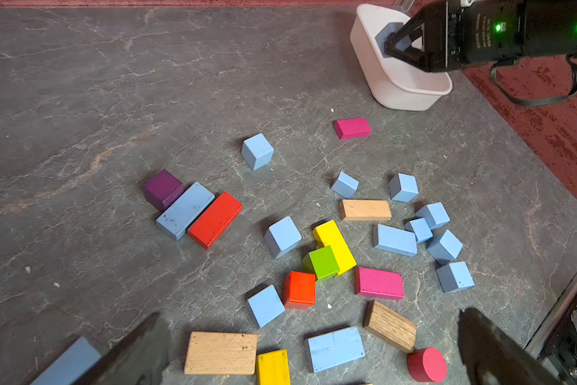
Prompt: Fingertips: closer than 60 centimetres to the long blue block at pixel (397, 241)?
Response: yes

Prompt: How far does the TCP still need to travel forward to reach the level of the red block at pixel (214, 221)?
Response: 21 centimetres.

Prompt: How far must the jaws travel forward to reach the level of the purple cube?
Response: Approximately 21 centimetres.

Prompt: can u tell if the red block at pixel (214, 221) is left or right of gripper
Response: I'm going with left.

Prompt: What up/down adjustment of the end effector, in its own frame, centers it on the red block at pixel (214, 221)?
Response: In the end effector's frame, the vertical correction needed to align with the red block at pixel (214, 221) is 12 centimetres down.

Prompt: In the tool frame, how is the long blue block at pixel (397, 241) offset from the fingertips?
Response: In the gripper's frame, the offset from the fingertips to the long blue block at pixel (397, 241) is 12 centimetres to the right, 19 centimetres down and 25 centimetres forward.

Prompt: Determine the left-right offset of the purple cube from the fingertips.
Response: Roughly 16 centimetres to the left for the purple cube.

